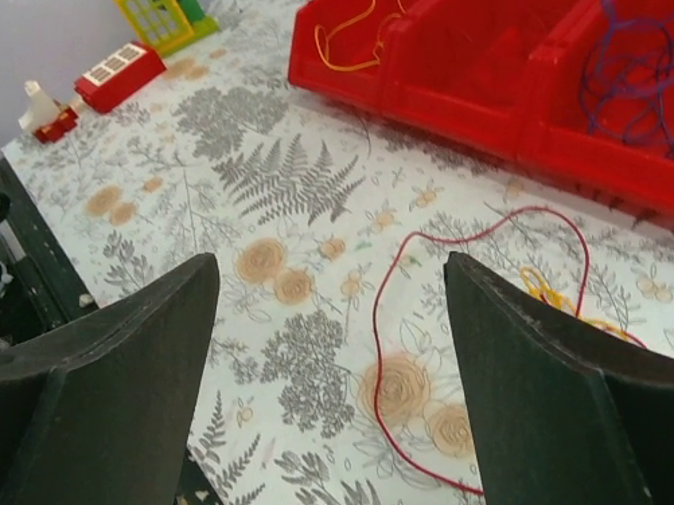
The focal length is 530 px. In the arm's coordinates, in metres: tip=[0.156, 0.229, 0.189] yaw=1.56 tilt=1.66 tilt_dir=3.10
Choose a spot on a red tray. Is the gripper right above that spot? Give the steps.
Red tray: pixel (498, 31)
Spot straight below the gripper: (443, 468)
Gap right in the image ≈ 0.104 m
Gap up in the image ≈ 0.357 m
Image right, in the arm's axes = (cos(yaw), sin(yaw)) = (cos(1.56), sin(1.56)) = (0.011, 1.000)
Image up, in the arm's axes = (-sin(yaw), cos(yaw)) = (-1.000, 0.011)
Move = gap right × image right + gap up × image up = 0.104 × (0.011, 1.000) + 0.357 × (-1.000, 0.011) = (-0.356, 0.108) m
Target = tip + move = (0.156, 0.229) + (-0.356, 0.108) = (-0.200, 0.337) m
Distance to move = √((-0.356)² + 0.108²) = 0.372 m
Lined up (within 0.02 m)? 0.372 ≥ 0.02, so no
